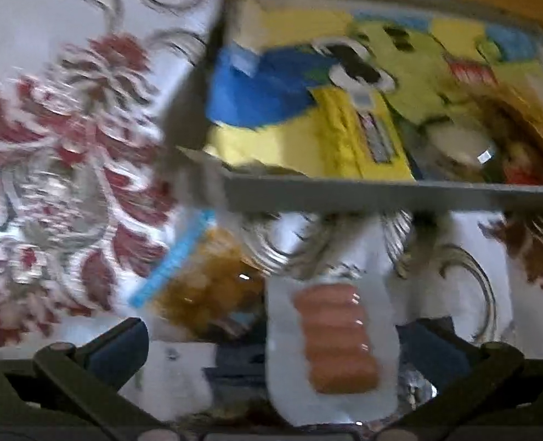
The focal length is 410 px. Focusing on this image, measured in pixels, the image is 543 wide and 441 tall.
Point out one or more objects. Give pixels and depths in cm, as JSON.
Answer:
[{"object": "grey tray", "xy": [435, 196], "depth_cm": 22.4}, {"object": "sausage pack", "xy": [333, 348], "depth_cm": 18.1}, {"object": "patterned cloth", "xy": [56, 150], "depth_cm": 20.8}]

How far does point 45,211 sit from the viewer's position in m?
0.197

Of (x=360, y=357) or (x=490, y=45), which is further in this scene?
(x=490, y=45)

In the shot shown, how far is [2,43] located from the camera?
0.202 m

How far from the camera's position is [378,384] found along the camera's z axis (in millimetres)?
170

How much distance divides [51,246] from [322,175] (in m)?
0.164

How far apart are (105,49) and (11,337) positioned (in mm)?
183

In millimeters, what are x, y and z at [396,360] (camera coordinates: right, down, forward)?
(59, 67, 179)

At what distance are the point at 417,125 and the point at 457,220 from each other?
8.4 centimetres

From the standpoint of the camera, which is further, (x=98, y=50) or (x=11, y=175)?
(x=98, y=50)

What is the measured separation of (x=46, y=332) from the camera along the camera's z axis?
18.1cm

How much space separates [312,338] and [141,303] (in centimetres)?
9.8

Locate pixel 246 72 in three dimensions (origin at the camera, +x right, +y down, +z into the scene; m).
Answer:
(-0.018, -0.108, 0.282)

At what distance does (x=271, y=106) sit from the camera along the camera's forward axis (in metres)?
0.284

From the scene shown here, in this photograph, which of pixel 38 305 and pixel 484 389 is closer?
pixel 484 389

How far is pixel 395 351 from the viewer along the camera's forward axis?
0.596ft

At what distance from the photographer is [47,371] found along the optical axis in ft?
0.255

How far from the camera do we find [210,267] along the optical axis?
0.233 metres
